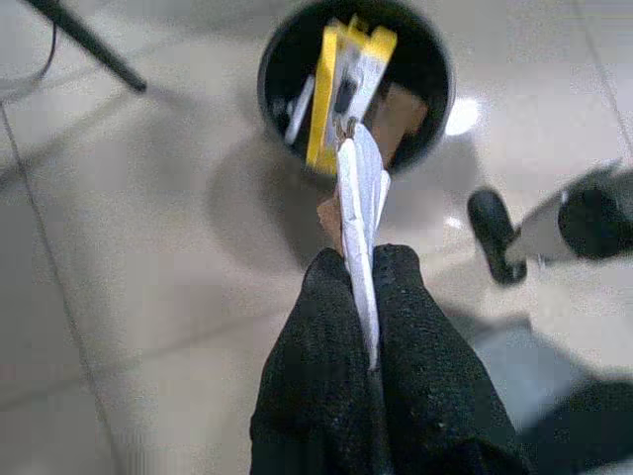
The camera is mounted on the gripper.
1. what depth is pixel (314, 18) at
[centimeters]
Close to 53.5 centimeters.
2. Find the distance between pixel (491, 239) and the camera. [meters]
Roughly 0.746 meters.
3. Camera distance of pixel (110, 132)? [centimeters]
Depth: 76.5 centimeters.
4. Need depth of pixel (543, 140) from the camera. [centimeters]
Estimated at 77.0 centimeters.
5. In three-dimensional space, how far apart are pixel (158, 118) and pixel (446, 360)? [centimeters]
81.5 centimeters
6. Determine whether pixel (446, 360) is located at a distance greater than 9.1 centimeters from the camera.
no
